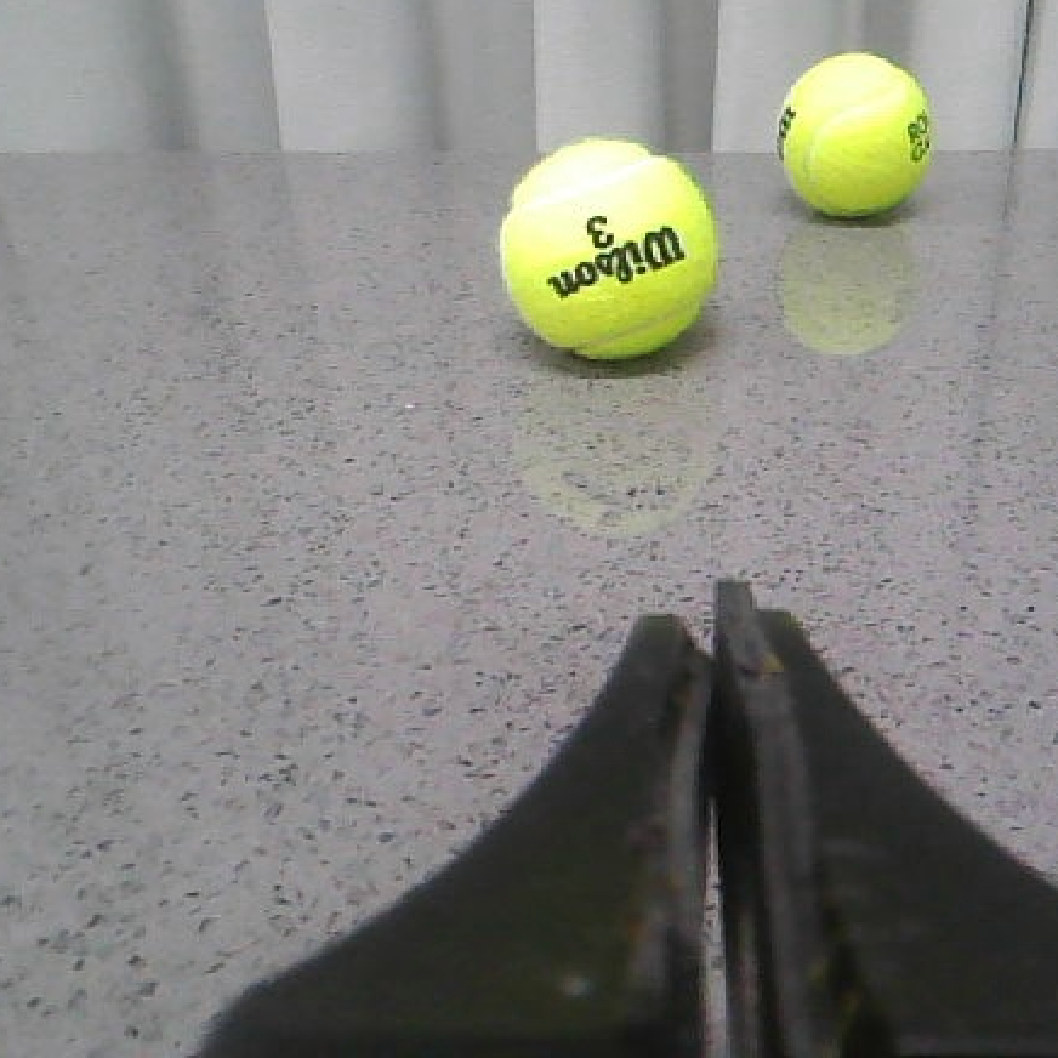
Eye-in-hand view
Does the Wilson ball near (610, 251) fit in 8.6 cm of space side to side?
Yep
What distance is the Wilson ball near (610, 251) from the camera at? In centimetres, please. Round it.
Looks like 36 cm.
